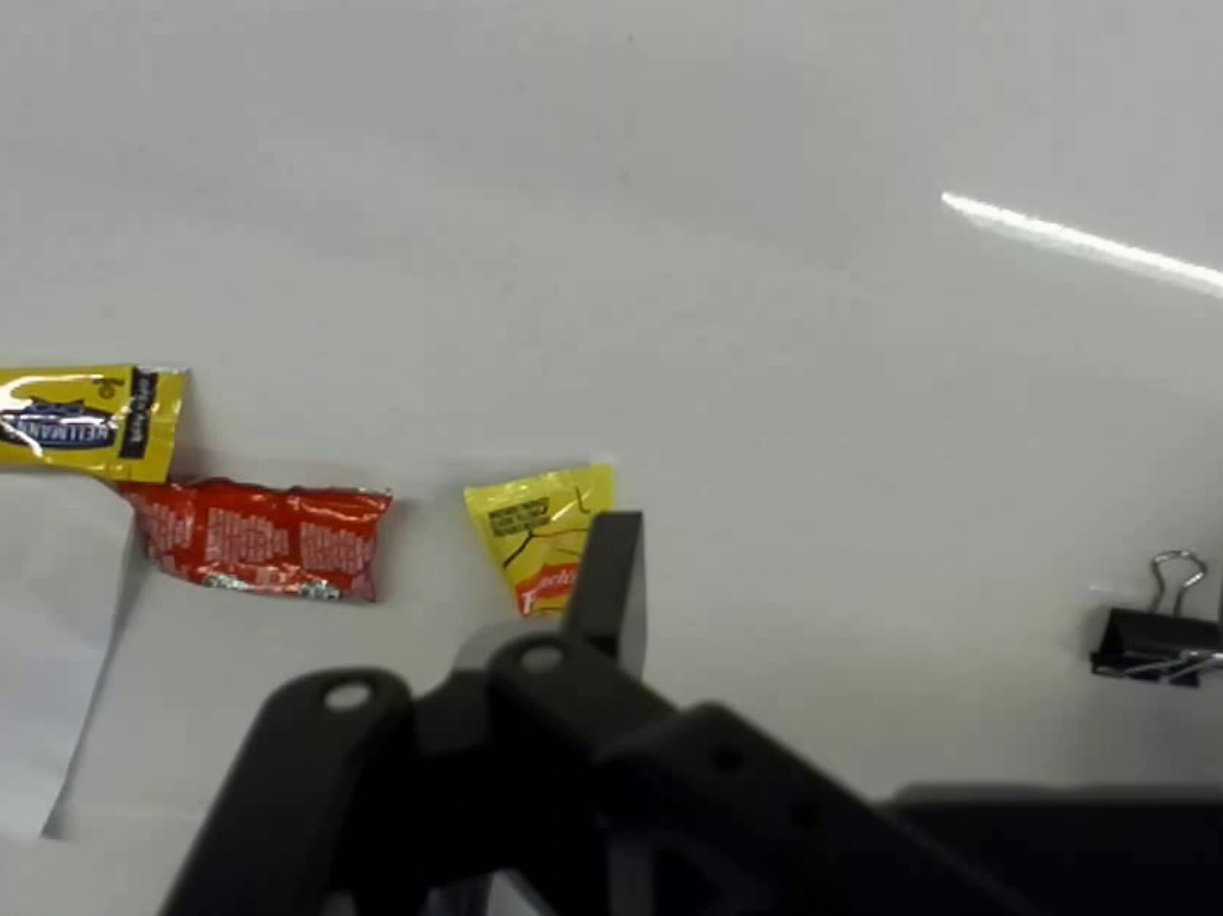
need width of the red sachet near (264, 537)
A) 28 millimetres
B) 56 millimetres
A)

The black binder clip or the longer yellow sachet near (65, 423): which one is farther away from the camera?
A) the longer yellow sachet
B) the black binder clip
B)

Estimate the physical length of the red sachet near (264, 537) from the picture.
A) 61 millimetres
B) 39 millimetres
A)

